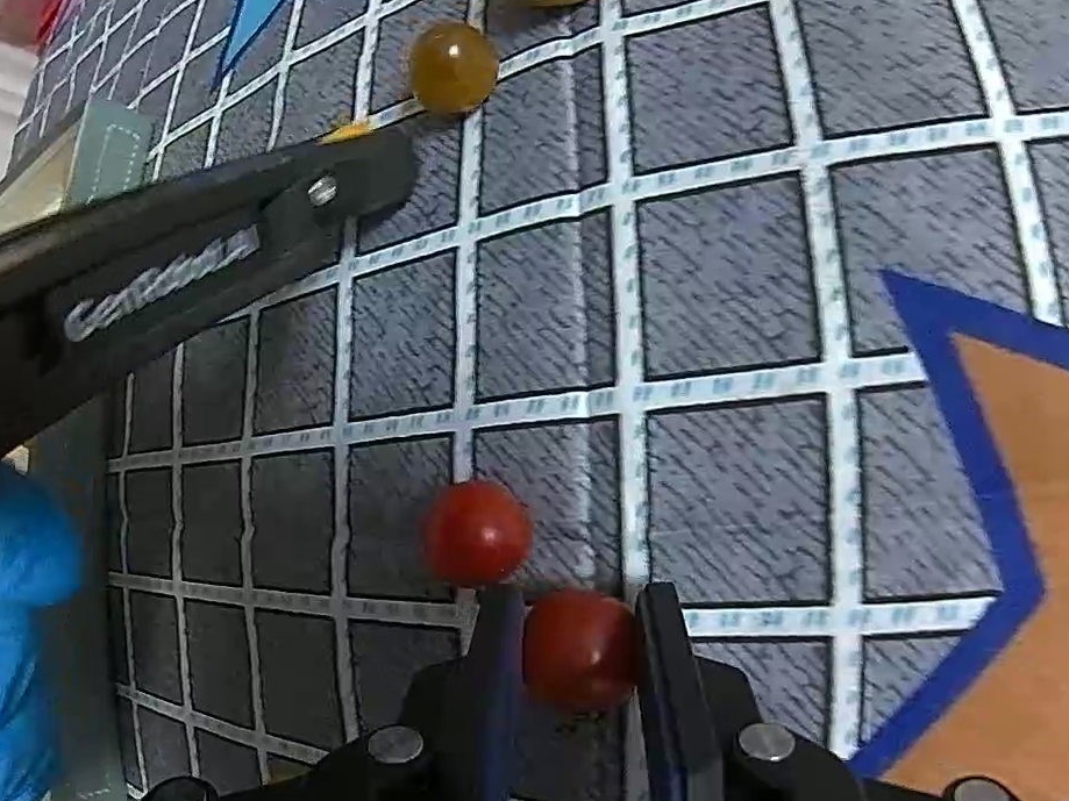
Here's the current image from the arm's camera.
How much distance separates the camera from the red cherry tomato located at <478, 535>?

Approx. 13.1 cm

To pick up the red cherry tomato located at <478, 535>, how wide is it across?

Approx. 2.1 cm

